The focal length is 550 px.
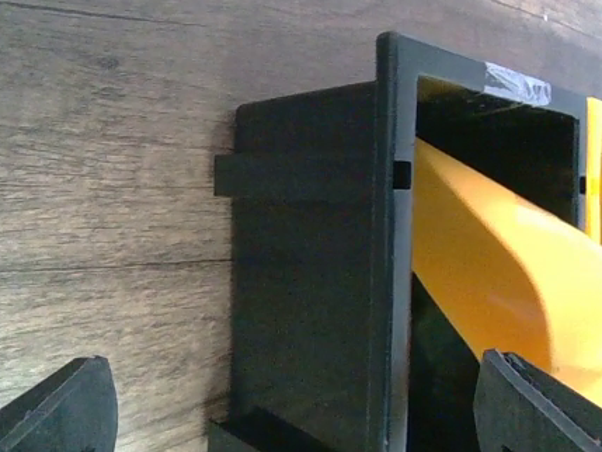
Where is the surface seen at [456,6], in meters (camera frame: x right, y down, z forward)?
(0.083, -0.117, 0.285)

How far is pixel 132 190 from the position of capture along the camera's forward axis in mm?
170

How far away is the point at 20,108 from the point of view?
0.480 feet

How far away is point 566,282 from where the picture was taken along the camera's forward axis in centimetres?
15.5

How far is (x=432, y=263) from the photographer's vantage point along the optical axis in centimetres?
18.4

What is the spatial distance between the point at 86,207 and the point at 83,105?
0.030 m

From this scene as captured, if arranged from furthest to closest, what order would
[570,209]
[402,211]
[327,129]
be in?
1. [570,209]
2. [327,129]
3. [402,211]

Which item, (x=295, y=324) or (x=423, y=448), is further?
(x=423, y=448)

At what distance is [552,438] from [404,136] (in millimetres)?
78

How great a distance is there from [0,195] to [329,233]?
0.293ft

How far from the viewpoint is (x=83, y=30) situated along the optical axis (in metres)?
0.156

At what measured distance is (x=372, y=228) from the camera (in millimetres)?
135

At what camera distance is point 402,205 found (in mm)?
133

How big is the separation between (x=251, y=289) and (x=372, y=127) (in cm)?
7.4

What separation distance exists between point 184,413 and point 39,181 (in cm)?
9.0

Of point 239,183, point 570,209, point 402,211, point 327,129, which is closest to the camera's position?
point 402,211

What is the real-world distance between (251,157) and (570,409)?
126 millimetres

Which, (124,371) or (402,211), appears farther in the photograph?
(124,371)

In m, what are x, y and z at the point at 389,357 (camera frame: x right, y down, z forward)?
(0.021, 0.031, 0.134)

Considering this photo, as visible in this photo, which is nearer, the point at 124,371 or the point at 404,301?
the point at 404,301

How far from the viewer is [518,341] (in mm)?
155

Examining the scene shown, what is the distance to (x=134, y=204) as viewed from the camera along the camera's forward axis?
0.170m

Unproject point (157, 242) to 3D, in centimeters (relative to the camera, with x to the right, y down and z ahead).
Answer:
(-4.6, 0.5, 17.7)
